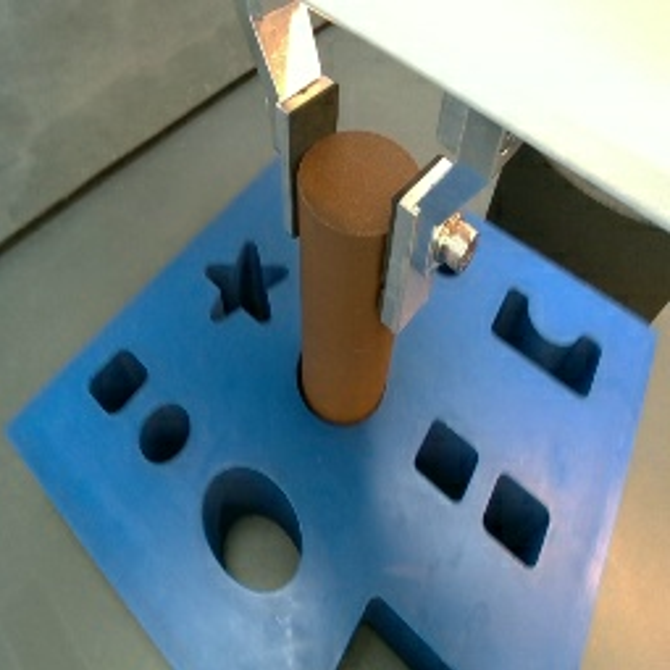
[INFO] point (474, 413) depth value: 19.2 centimetres.
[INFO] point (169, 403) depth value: 18.8 centimetres.
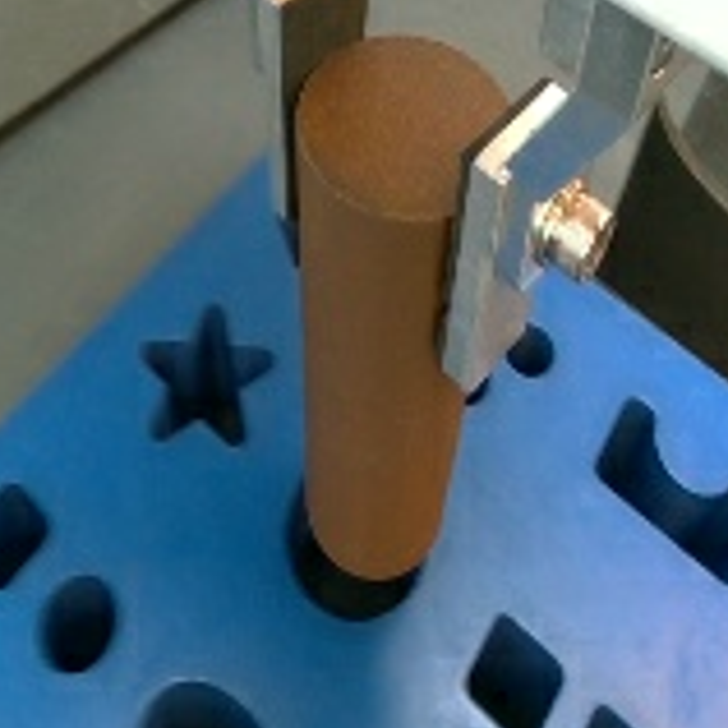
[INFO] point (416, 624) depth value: 20.9 centimetres.
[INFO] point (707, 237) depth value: 29.8 centimetres.
